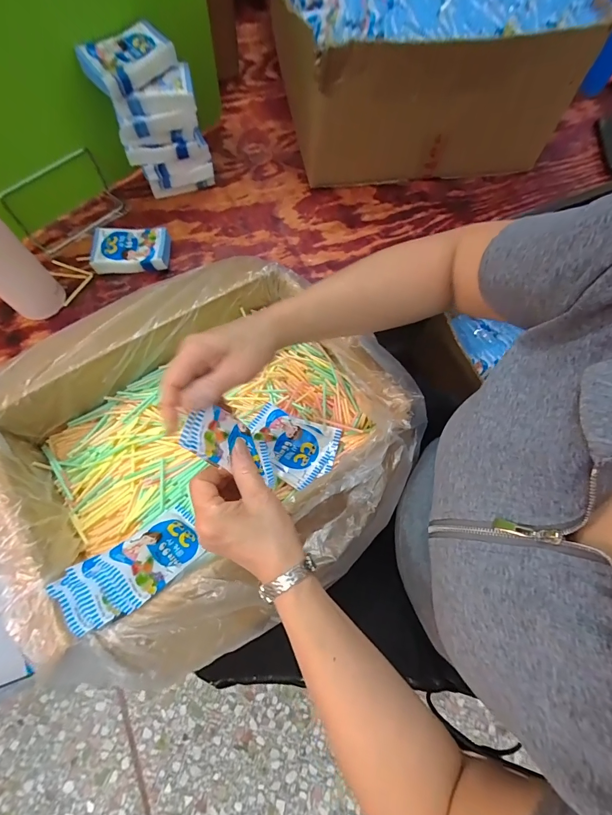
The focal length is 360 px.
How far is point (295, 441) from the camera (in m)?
0.442
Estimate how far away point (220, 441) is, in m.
0.324
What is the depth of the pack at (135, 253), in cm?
56.0
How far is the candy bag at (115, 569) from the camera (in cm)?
36.2
